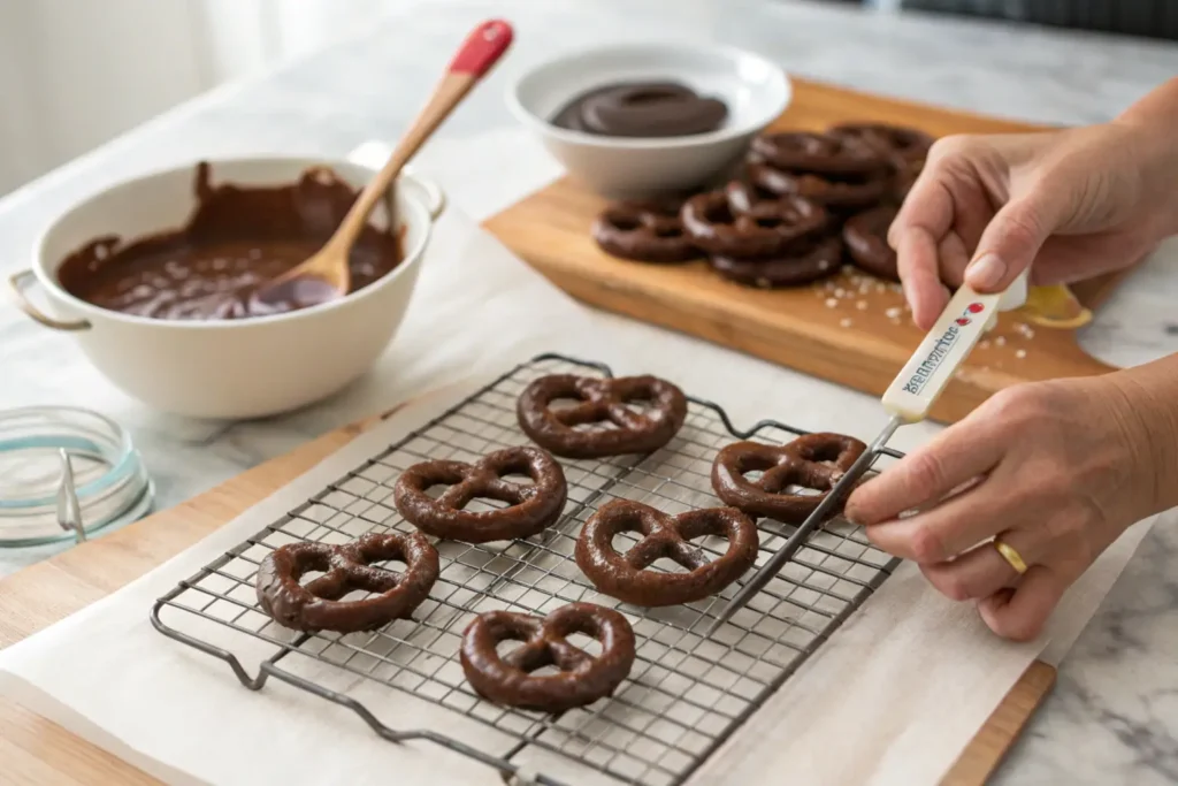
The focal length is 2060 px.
Between the pretzel on cooling rack at pixel (345, 580) and the light wood board at pixel (793, 310), the one closer to the camera is the pretzel on cooling rack.
The true length of the pretzel on cooling rack at pixel (345, 580), not its pixel size, is 7.7 centimetres.
End to end, the chocolate-covered pretzel at pixel (664, 544) spans about 7.8 centimetres.
In this image, the depth of the chocolate-covered pretzel at pixel (664, 544) is roughly 91.0 centimetres.
